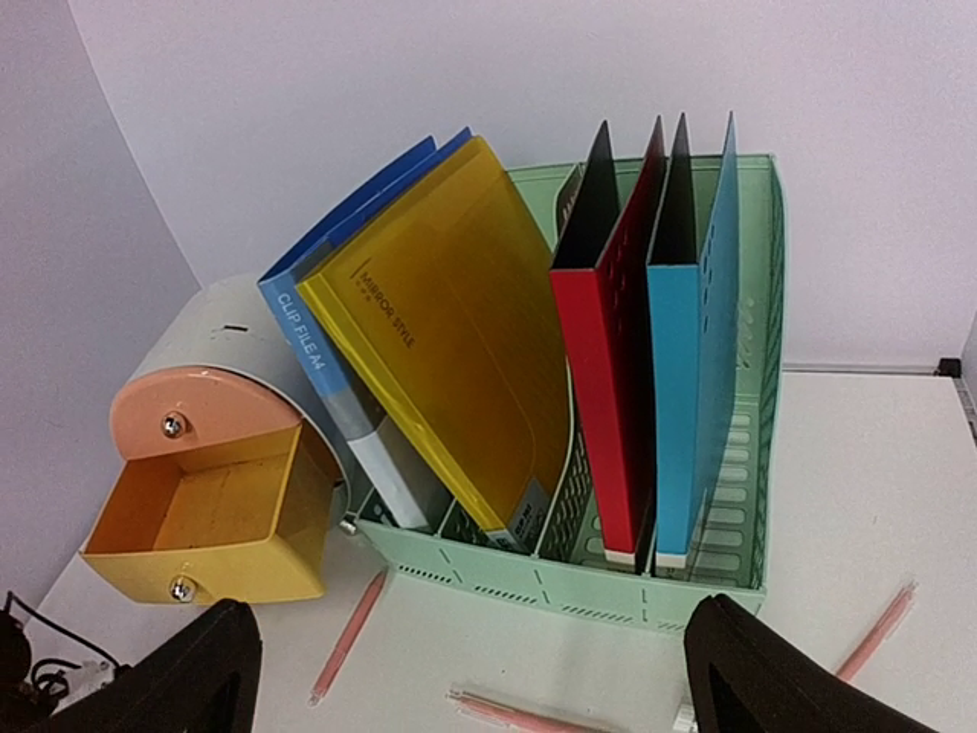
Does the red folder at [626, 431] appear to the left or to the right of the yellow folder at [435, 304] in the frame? Right.
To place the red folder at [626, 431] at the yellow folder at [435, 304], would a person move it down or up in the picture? Up.
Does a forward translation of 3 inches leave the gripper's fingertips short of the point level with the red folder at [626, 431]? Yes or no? Yes.
